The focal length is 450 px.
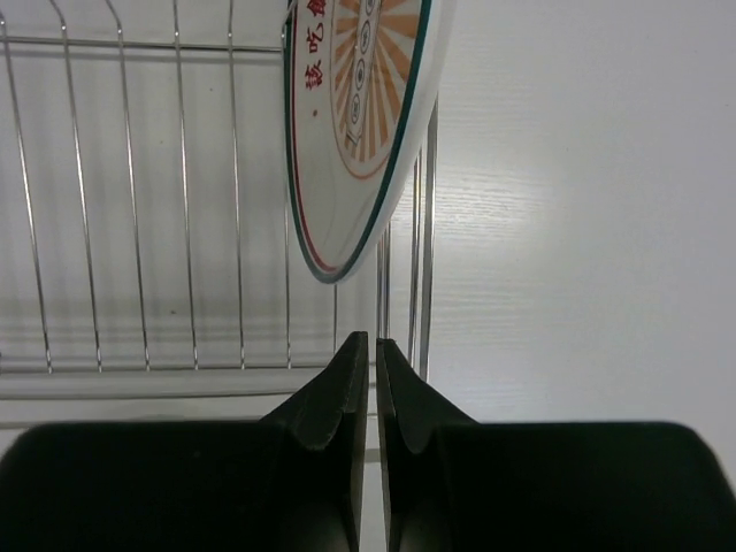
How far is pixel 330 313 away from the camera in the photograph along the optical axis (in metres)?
0.315

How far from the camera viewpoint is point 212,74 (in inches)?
11.13

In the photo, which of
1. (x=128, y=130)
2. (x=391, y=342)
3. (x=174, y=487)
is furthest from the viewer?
(x=128, y=130)

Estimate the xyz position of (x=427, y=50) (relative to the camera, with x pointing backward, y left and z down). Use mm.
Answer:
(-92, -10, -47)

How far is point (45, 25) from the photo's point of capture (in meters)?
0.269

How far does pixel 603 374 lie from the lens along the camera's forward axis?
0.343 metres

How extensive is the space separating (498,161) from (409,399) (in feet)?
0.835

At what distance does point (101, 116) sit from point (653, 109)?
0.369 m

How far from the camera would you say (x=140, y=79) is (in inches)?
10.99

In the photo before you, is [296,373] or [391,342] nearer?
[391,342]

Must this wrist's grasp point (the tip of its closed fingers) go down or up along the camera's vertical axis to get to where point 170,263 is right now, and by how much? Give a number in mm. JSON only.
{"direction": "up", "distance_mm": 33}

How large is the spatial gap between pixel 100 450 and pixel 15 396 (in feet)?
1.182

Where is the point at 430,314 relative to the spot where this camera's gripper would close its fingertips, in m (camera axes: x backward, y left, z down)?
(-0.173, -0.041, 0.002)

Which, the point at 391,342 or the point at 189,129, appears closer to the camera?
the point at 391,342

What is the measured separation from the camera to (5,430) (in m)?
0.308

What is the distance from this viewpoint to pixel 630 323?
33.9 cm

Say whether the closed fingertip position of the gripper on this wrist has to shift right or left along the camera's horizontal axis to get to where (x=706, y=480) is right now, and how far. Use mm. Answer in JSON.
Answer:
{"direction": "right", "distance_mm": 26}

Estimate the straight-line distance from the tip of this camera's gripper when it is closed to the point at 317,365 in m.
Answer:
0.181

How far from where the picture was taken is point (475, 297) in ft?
1.061

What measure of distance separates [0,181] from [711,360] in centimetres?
51.9

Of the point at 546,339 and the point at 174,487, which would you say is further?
the point at 546,339

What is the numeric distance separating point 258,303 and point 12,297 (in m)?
0.159

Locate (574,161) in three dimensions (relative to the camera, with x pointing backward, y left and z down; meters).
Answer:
(-0.314, -0.138, -0.084)

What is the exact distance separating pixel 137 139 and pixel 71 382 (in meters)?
0.171

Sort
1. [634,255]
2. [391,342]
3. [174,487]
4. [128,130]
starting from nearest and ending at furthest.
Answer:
[174,487] → [391,342] → [128,130] → [634,255]

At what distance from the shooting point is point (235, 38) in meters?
0.281

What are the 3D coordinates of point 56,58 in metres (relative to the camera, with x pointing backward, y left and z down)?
(-0.273, 0.195, -0.136)
